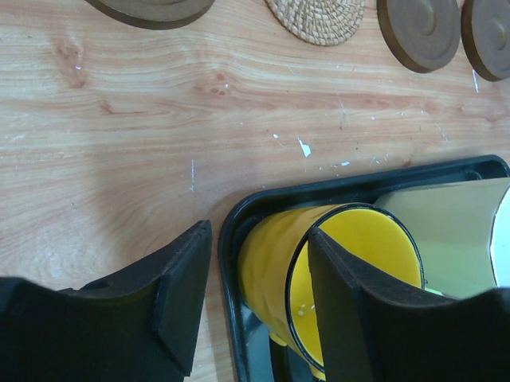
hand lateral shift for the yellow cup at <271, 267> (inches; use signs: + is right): 0.3
